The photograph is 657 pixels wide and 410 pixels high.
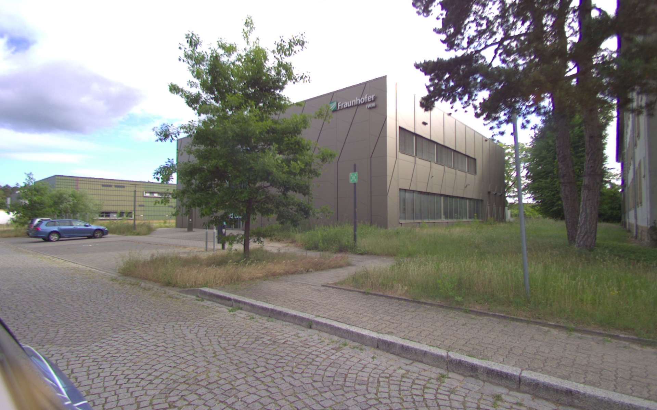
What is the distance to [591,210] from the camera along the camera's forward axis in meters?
10.6

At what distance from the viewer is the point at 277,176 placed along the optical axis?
27.3 feet

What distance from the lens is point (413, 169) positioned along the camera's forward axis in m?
24.3

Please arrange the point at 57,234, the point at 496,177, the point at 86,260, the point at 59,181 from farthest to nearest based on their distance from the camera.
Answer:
the point at 59,181 → the point at 496,177 → the point at 57,234 → the point at 86,260

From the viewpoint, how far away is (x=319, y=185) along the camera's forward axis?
31.0ft

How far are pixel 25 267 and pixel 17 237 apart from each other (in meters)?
24.8

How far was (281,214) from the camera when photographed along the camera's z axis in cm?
976

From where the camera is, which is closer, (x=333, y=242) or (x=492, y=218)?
(x=333, y=242)

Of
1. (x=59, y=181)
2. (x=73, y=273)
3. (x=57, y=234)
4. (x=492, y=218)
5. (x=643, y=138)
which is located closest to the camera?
(x=73, y=273)

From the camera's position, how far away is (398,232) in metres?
18.7

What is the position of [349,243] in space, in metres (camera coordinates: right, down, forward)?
(1.06, 1.58, 14.03)

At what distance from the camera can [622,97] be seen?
712cm

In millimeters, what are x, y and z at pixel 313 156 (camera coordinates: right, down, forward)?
(-283, -1329, 9780)

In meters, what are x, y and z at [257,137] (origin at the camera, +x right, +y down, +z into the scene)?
(-1.82, -1.79, 9.47)

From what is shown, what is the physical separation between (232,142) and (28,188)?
33.4 metres

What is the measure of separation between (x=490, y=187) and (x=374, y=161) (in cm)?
2289

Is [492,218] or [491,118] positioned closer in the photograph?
[491,118]

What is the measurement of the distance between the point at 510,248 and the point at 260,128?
9867 mm

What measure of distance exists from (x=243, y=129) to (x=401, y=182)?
51.2ft

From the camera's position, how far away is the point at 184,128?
352 inches

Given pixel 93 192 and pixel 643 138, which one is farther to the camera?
pixel 93 192

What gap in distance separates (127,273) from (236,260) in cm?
292

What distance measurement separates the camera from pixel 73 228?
24.1 metres
